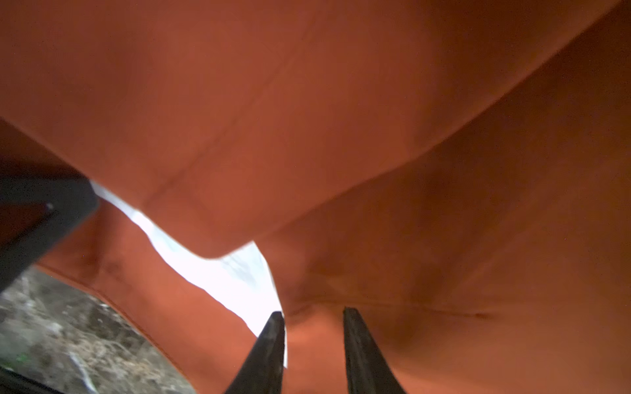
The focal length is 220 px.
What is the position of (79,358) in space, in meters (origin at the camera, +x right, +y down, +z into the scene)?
(-0.173, 0.112, 0.163)

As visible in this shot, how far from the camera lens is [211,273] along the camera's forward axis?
12.9cm

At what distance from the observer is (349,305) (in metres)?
0.12

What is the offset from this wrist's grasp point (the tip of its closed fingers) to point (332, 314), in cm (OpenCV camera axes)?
(0.9, 0.9, 2.5)

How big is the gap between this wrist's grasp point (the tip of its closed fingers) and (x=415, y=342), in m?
0.06

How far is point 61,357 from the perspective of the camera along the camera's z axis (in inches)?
6.53

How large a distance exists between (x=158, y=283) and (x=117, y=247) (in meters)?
0.03

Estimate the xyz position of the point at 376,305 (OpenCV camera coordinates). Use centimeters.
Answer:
(3.2, 5.2, 11.4)

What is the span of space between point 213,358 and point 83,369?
0.11m

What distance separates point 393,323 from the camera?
113 millimetres

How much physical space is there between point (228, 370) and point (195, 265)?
0.07 metres

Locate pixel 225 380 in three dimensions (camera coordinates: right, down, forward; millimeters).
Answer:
(-58, 113, 145)

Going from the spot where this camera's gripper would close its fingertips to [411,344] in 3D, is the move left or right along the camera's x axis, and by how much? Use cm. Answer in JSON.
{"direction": "right", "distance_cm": 5.0}

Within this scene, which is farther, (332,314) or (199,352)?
(199,352)

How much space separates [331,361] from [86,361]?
18.2 cm

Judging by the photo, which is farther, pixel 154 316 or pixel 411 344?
pixel 154 316

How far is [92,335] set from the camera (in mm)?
158

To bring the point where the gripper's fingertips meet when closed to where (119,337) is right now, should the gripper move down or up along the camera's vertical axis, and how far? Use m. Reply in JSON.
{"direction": "down", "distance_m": 0.041}

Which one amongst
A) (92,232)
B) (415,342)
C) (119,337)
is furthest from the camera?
(119,337)

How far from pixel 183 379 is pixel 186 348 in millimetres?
23

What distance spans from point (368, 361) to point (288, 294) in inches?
2.56

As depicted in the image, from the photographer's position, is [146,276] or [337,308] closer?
[337,308]

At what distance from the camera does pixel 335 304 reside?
4.69 inches

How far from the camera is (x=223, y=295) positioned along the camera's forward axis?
13.1 centimetres

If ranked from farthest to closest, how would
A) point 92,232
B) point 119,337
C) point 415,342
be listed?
point 119,337 → point 92,232 → point 415,342

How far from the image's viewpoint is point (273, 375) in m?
0.07

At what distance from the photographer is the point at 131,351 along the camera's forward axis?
154 millimetres
